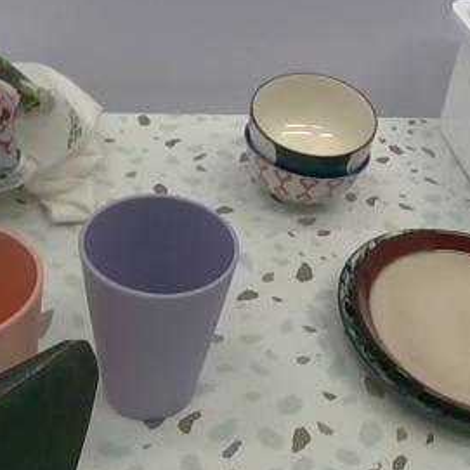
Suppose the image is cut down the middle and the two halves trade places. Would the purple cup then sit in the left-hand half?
no

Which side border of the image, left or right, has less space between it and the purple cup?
left

